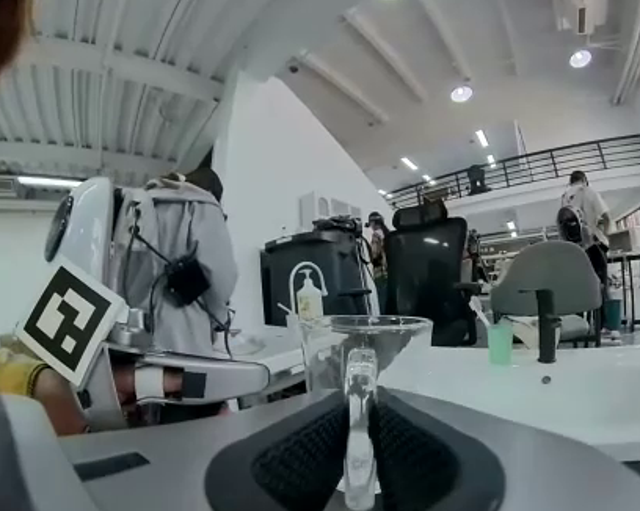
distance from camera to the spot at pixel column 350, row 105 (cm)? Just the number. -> 564.1
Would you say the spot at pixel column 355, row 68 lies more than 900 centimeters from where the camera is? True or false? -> False.
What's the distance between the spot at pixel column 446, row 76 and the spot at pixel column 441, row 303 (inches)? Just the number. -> 246.6
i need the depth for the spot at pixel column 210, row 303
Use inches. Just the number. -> 32.4
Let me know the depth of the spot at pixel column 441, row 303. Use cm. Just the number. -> 110.4
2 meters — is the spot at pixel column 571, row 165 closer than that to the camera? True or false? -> False.
